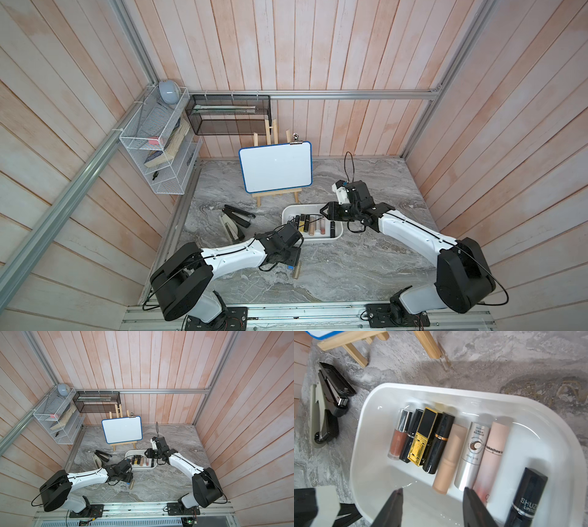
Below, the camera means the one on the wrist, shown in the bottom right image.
[request] What left-right and up-down translation of the end effector aligns it with the black lipstick @ (525, 502), leaving depth alone? Give it in inches. No need to be exact. Answer in a sentence.
[reply] Move 3 inches to the right and 2 inches down.
[request] Side offset from my fingertips to the box @ (361, 440)? Give it in inches. No need to be exact. Tell me briefly.
[reply] From here, 4 inches to the left.
[request] What's the remaining forward stroke to the box @ (361, 440)? Give it in inches. No need to be exact. Tell me briefly.
[reply] About 5 inches along the axis.
